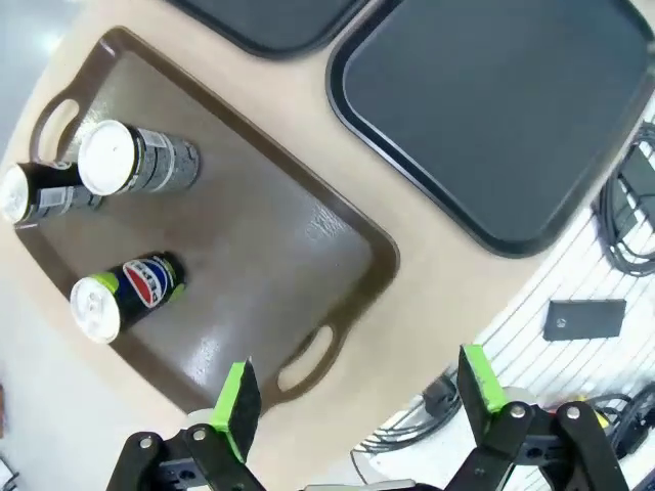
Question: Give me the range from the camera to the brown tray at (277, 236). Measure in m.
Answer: 0.336 m.

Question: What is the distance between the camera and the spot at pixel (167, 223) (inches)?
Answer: 13.5 in.

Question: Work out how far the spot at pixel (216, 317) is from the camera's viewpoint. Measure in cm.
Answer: 36.0 cm.

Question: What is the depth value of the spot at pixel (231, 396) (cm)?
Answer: 11.1 cm.

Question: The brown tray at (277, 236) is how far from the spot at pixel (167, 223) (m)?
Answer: 0.116 m.

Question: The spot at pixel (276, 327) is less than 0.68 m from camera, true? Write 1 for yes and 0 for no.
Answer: 1

